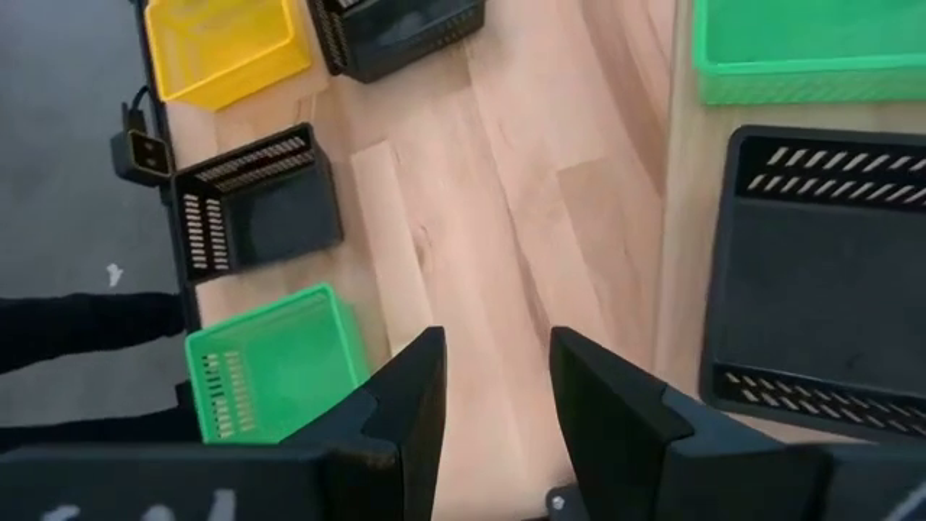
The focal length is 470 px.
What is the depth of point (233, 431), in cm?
41.9
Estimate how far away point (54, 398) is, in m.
1.575
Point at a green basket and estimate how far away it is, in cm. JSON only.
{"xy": [278, 362], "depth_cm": 44.7}
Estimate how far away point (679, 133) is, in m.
0.241
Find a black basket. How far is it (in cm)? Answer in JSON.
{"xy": [815, 356], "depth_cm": 21.7}
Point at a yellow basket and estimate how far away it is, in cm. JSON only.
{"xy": [229, 44], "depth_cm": 50.9}
